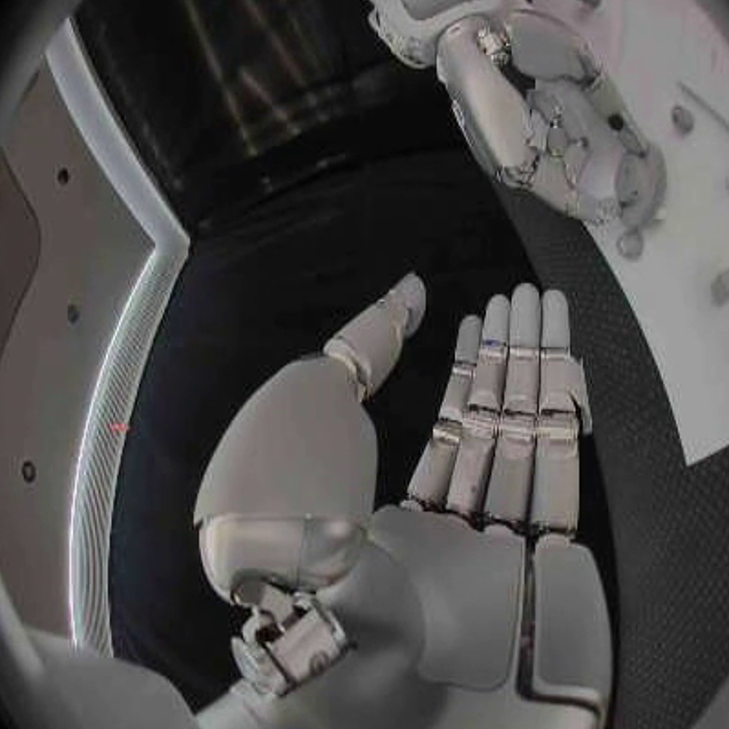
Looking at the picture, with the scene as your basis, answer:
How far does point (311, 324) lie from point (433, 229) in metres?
0.573

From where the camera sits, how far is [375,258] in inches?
36.97

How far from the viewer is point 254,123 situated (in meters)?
1.131

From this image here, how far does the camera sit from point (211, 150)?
1192 millimetres

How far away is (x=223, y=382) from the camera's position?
0.902 m

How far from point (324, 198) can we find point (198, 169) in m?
0.923

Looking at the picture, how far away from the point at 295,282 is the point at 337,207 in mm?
443

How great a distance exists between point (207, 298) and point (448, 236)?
48.70 inches

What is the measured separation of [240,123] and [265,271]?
82.4 cm

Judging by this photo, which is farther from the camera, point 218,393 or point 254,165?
point 254,165

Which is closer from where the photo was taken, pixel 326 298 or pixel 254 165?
pixel 326 298

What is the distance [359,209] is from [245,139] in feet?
2.827

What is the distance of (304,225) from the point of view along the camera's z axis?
3.953ft

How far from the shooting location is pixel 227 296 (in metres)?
1.144

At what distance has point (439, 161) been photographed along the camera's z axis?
1.172 meters

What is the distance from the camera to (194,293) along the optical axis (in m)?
1.289

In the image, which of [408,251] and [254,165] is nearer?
[408,251]

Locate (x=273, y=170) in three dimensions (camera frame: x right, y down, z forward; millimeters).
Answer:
(-610, -988, 1367)

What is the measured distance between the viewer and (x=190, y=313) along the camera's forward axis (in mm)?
1205

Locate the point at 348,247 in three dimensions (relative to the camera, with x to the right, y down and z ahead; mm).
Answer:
(-75, -399, 1016)

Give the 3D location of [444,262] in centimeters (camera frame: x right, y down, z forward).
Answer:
(28.6, -29.9, 83.6)
